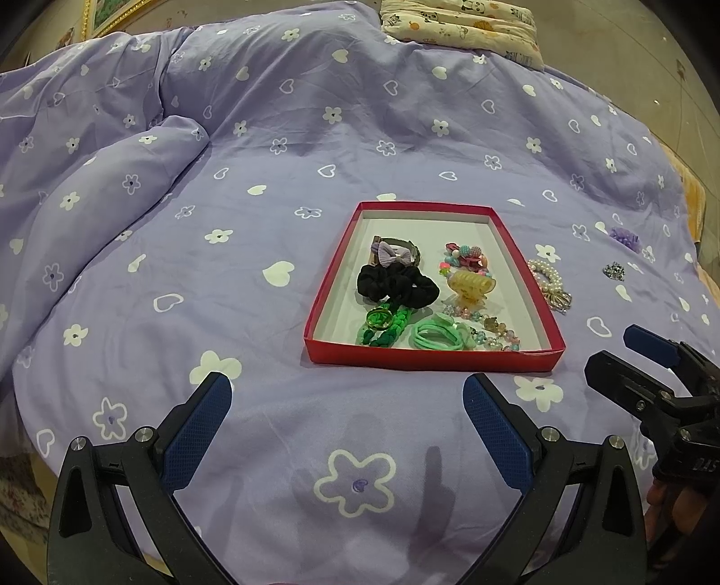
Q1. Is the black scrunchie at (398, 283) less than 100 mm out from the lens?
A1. No.

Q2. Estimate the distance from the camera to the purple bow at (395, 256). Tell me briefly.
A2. Looks like 300 mm.

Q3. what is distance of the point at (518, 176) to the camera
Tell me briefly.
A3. Approximately 494 mm.

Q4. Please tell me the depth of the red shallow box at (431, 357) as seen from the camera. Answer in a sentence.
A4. Its depth is about 190 mm.

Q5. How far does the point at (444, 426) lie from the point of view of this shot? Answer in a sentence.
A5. I'd say 142 mm.

